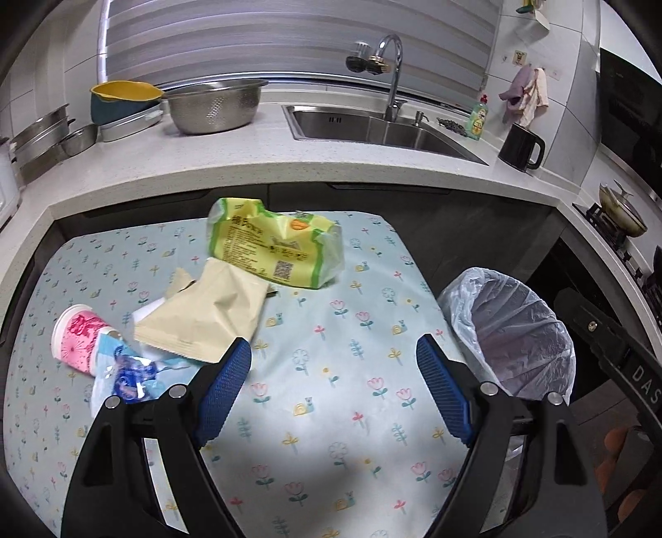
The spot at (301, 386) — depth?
21.7 centimetres
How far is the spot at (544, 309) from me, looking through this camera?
32.5 centimetres
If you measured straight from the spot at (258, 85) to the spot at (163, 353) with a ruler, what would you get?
56.9 centimetres
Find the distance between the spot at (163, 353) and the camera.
18.2 centimetres
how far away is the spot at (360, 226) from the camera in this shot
39.8 centimetres
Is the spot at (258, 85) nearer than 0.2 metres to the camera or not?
no
